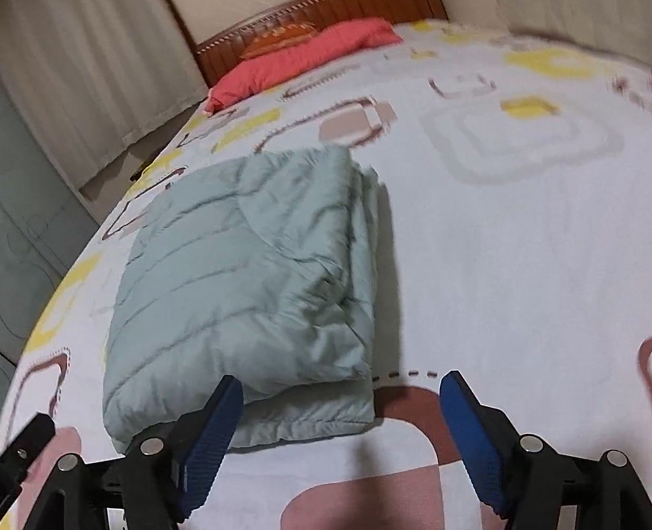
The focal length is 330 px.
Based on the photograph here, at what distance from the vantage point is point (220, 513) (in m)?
0.15

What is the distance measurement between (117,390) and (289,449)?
0.11 m

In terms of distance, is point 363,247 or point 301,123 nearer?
point 363,247

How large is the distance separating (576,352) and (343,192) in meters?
0.19

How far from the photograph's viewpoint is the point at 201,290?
180 mm

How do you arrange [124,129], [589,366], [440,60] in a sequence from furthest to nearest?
[124,129] > [440,60] > [589,366]

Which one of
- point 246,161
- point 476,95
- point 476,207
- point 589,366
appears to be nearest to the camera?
point 589,366

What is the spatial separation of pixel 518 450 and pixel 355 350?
0.10 m

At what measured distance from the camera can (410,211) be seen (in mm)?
295

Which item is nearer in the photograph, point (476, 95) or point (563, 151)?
point (563, 151)

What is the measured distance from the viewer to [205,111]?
4.257 ft

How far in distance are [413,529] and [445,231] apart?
22.1cm

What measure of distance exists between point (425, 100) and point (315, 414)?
0.52m

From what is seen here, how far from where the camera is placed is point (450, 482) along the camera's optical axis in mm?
129

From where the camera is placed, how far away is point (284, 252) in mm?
202

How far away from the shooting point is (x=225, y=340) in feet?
0.48

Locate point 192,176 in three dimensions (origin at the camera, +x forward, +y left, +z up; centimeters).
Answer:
(33.3, 14.8, 10.0)

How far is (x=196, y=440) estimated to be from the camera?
7.6 cm

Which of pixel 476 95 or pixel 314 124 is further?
pixel 314 124

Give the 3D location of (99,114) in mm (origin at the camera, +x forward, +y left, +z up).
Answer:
(1614, 1501, 1034)

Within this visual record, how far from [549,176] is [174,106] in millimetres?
2058

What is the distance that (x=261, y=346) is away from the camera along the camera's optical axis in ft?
0.47

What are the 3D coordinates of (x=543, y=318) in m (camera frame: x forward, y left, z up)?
(0.173, -0.138, -0.031)
